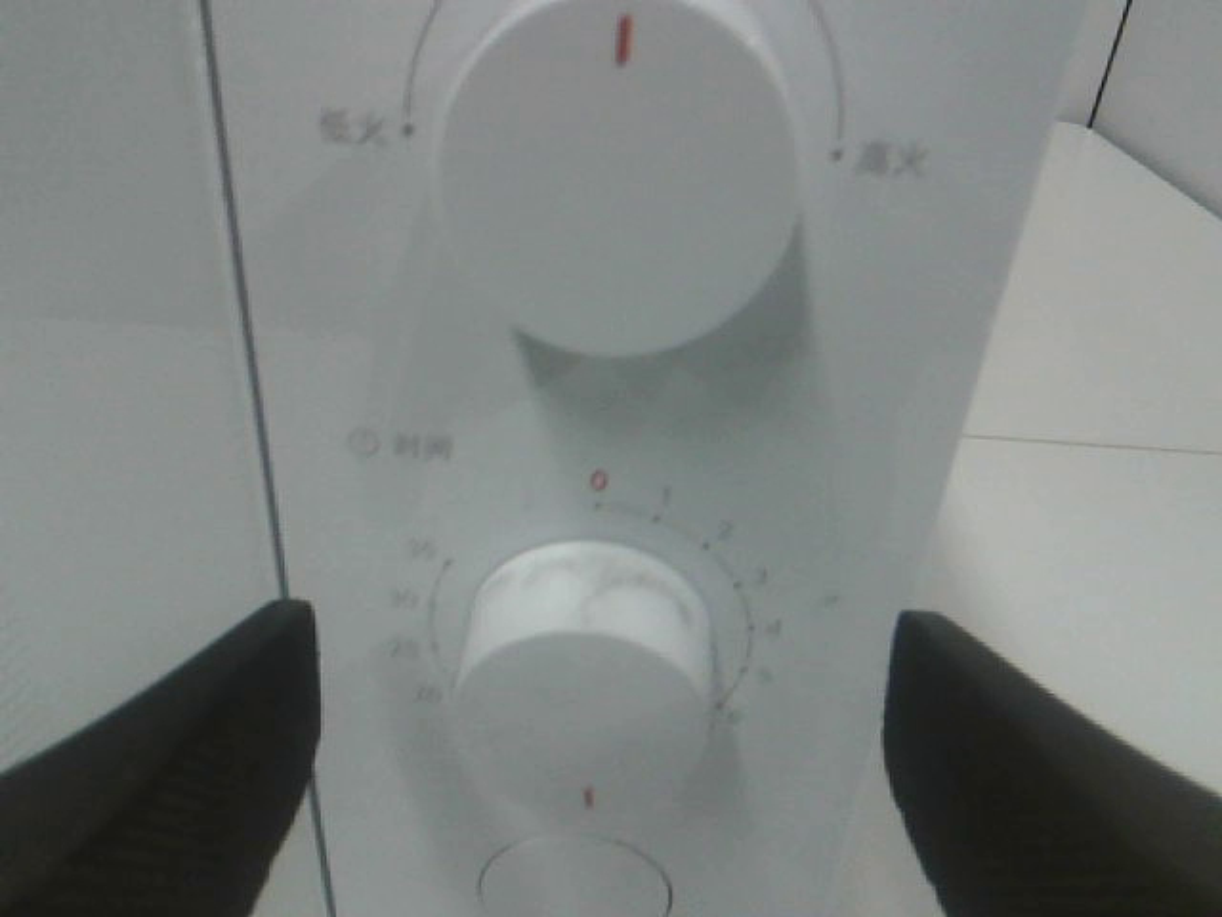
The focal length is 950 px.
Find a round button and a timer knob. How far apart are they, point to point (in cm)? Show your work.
Round button: pixel (571, 883), depth ~ 17.4 cm
Timer knob: pixel (583, 661), depth ~ 12.3 cm
Difference across the image ~ 5.3 cm
Depth difference = 17.4 - 12.3 = 5.1 cm
Straight-line distance = sqrt(difference across the image**2 + depth difference**2) = sqrt(5.3**2 + 5.1**2) = 7.4 cm
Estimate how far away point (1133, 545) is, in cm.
35.6
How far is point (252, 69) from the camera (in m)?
0.103
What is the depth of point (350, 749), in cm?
15.9
